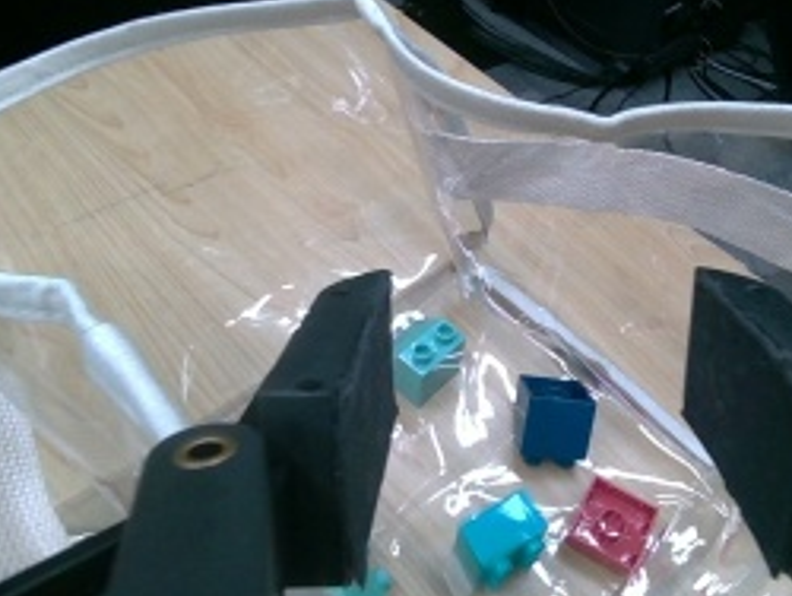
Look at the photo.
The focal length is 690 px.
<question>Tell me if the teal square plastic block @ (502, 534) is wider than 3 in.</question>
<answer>No</answer>
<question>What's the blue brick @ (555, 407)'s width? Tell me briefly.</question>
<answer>Around 1.3 in across.</answer>
